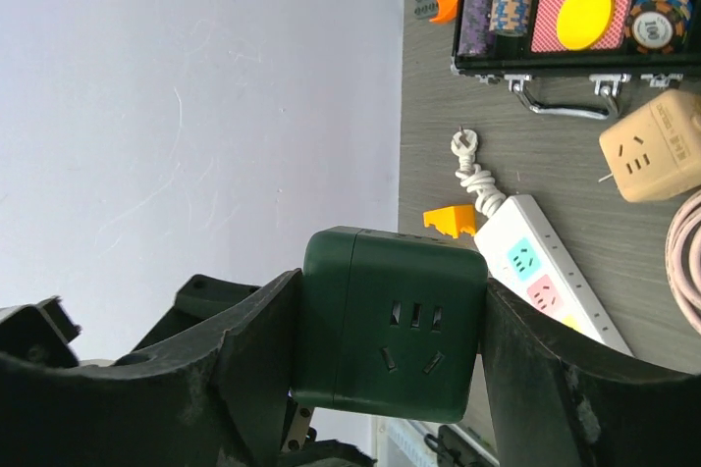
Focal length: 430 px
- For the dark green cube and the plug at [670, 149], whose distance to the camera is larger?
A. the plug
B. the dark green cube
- A
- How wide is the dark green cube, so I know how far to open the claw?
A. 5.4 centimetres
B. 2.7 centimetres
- A
